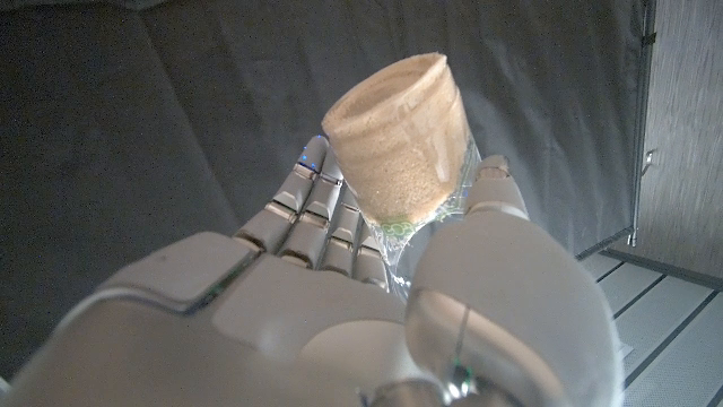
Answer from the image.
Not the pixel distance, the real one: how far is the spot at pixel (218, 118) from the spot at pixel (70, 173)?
20.3 cm.
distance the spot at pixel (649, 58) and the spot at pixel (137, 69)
120.2 cm.
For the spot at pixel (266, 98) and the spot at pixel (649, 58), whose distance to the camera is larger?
The spot at pixel (649, 58).
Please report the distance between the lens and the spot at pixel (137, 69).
34.7 cm.
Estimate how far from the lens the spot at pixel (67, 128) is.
33.6 cm.
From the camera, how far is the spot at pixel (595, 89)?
68.3 cm.
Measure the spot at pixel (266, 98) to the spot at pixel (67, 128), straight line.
25.6 cm.
